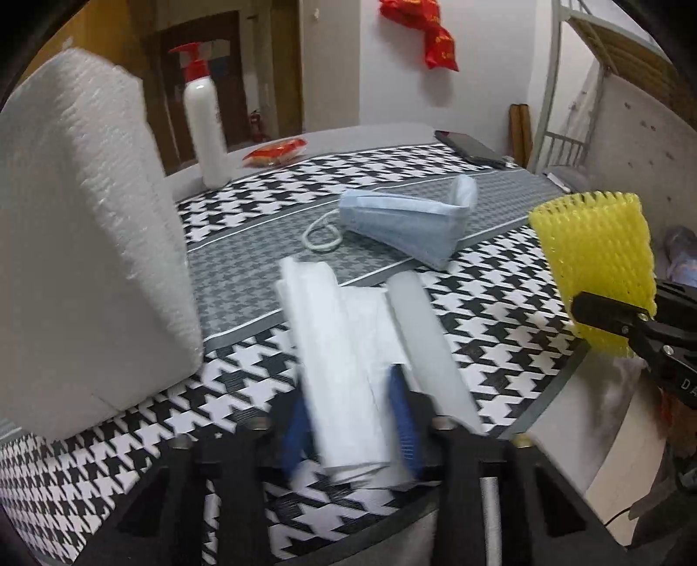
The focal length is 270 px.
Prompt: whats closer to the camera point [362, 144] or point [272, 335]
Response: point [272, 335]

Prompt: depth from camera for point [555, 348]
Give it in inches. A rough figure will do.
Response: 5

Prompt: Which would the camera see as farther away: point [283, 317] or point [307, 116]?
Response: point [307, 116]

